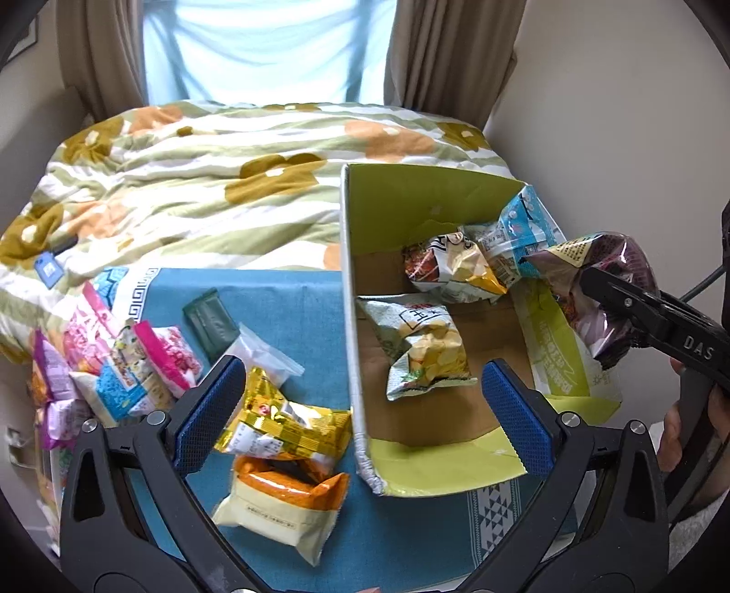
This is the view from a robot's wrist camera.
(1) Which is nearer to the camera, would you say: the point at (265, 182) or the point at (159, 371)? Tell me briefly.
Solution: The point at (159, 371), it seems.
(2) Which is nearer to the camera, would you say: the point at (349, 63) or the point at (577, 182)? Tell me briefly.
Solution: The point at (577, 182), it seems.
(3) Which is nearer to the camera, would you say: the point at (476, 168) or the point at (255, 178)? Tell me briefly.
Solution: The point at (255, 178), it seems.
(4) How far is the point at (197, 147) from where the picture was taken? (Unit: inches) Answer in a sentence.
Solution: The depth is 28.1 in.
